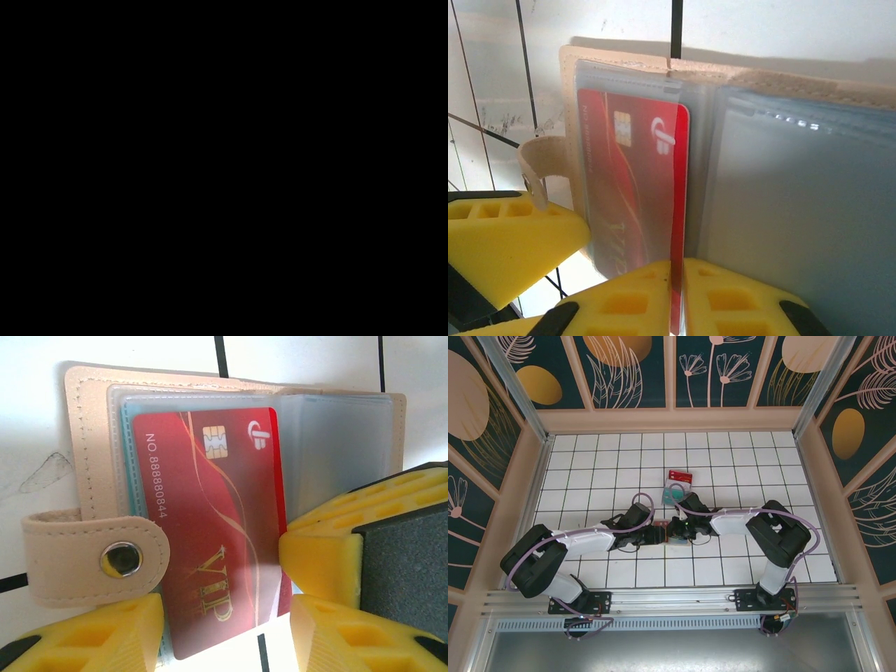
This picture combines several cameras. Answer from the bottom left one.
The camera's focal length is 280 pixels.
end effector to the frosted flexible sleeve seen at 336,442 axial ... 55 millimeters
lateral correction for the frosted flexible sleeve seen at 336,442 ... right
